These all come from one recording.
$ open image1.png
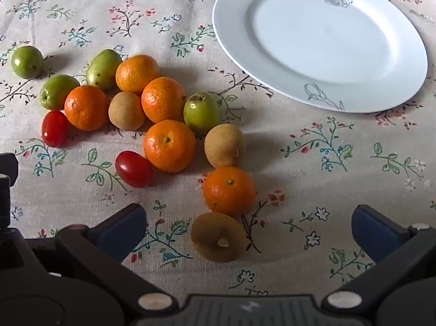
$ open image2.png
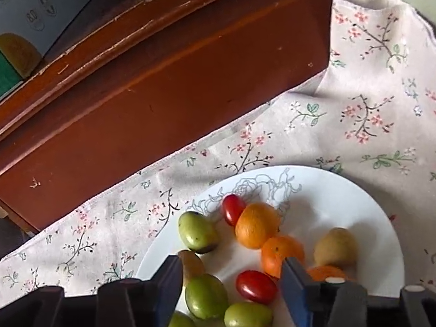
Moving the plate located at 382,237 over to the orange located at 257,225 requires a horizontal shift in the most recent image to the left.
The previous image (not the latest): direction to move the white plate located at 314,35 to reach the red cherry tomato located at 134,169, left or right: left
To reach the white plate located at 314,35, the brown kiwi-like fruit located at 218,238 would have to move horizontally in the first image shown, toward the right.
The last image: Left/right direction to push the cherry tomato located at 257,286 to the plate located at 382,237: right.
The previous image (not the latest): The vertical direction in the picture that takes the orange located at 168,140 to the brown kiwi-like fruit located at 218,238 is down.
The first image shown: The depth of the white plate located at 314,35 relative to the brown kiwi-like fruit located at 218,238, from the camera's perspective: farther.
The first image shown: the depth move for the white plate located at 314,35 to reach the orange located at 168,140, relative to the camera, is closer
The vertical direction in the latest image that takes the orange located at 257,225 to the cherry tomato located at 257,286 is down.
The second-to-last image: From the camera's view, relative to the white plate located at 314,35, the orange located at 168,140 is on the left.
